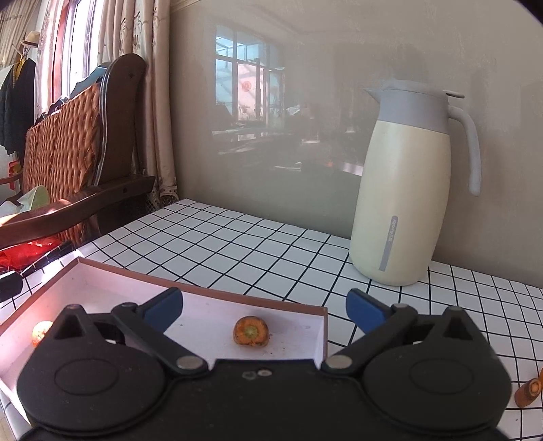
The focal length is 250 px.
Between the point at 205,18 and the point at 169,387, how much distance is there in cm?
67.9

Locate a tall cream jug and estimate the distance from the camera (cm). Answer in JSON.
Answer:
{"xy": [404, 190], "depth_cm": 27.0}

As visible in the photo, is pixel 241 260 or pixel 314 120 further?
pixel 314 120

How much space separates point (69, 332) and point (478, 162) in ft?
1.27

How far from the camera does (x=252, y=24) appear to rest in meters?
0.40

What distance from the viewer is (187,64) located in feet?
1.68

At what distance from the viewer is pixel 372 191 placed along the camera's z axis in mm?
302

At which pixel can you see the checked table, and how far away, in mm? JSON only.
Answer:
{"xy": [238, 237], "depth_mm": 446}

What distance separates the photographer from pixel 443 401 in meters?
0.04

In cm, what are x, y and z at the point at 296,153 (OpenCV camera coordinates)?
(6.0, -14.8, 47.2)

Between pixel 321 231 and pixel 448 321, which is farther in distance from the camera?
pixel 321 231

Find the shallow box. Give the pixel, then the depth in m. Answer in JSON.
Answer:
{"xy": [204, 295], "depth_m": 0.252}

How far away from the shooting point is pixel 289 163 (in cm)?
48.7

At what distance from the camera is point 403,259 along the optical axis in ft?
0.97

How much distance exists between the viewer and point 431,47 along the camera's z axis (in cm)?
26.6

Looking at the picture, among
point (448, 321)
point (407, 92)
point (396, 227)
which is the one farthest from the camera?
point (396, 227)

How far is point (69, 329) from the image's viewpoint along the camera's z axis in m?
0.07

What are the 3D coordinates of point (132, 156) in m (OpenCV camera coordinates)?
(-0.351, -0.196, 0.586)

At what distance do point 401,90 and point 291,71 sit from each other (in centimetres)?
24.7

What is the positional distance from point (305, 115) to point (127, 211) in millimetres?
474
